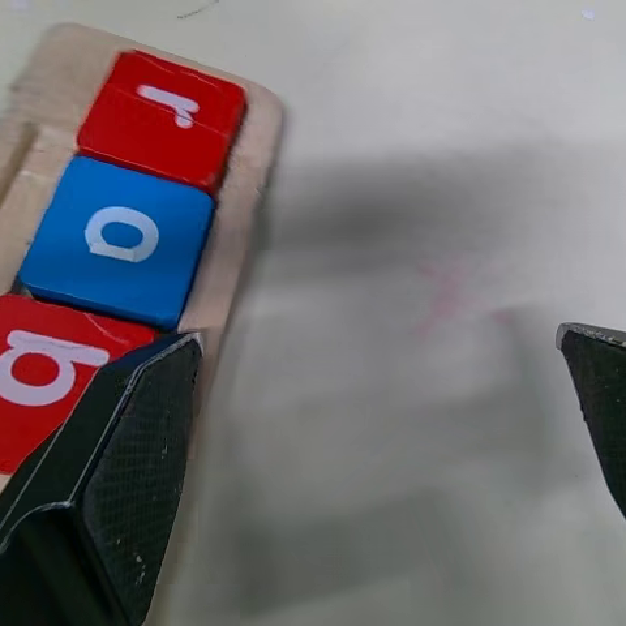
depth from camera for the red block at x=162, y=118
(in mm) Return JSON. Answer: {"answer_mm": 116}
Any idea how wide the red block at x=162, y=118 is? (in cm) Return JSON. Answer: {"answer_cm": 3.1}
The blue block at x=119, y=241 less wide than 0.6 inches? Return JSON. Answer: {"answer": false}
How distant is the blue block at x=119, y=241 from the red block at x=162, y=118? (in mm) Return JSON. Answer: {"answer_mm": 33}
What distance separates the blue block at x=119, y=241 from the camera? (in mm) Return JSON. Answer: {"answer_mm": 104}
